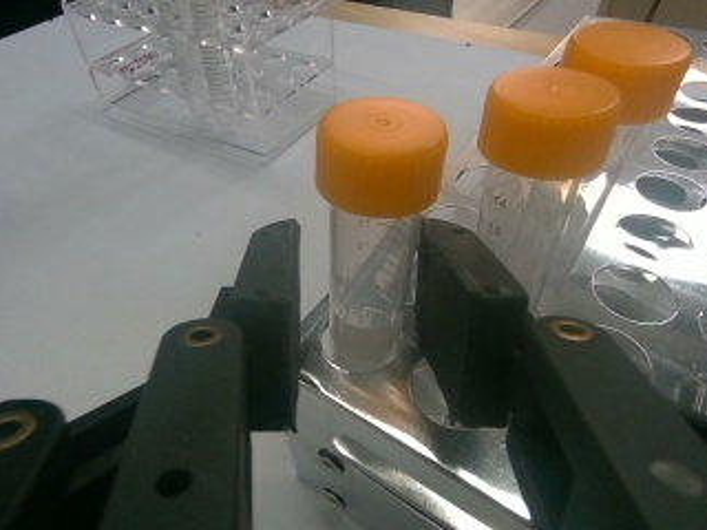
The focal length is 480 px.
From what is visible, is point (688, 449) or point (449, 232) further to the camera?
point (449, 232)

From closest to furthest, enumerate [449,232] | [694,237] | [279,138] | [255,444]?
[449,232]
[694,237]
[255,444]
[279,138]

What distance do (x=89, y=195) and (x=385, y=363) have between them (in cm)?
24.3

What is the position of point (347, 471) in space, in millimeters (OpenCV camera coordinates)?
(-2, 54, 126)

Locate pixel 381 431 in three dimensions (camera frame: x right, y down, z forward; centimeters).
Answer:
(0.6, 3.4, 9.9)

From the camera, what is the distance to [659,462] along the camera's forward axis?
0.05 m

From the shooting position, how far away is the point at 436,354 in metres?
0.09

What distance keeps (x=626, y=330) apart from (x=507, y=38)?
42.0 cm

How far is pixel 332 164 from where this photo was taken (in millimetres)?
66

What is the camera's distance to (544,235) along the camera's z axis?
0.08 m

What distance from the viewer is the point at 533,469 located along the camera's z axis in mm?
71

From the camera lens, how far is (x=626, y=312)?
0.12m

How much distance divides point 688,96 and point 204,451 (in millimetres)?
211

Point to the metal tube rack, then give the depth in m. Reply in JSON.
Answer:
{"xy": [697, 266], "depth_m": 0.125}

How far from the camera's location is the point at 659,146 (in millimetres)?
162

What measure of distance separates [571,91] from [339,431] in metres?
0.08

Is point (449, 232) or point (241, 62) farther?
point (241, 62)

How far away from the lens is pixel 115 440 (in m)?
0.06
